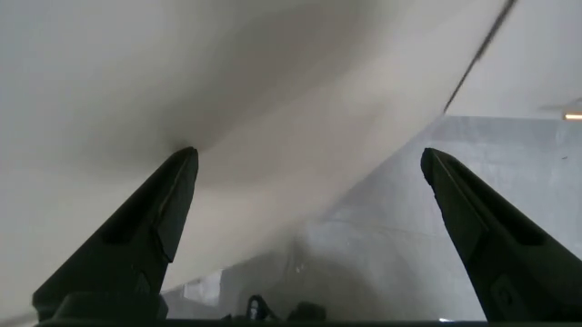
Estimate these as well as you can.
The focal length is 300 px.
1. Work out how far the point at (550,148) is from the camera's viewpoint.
54.6 cm
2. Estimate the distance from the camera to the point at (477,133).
59.0 cm
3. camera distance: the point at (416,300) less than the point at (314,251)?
Yes
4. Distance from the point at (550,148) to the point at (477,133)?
12.3 cm
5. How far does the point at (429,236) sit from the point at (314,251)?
24.1 cm
